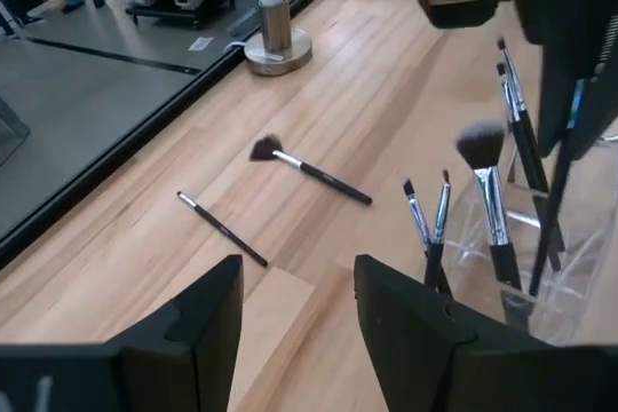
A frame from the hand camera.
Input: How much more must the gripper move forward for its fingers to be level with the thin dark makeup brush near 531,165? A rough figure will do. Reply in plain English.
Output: The thin dark makeup brush near 531,165 lies ahead of the gripper tips, along the gripper axis, by 15 centimetres.
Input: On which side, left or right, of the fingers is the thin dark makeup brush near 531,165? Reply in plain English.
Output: To center on the thin dark makeup brush near 531,165, the arm must translate right.
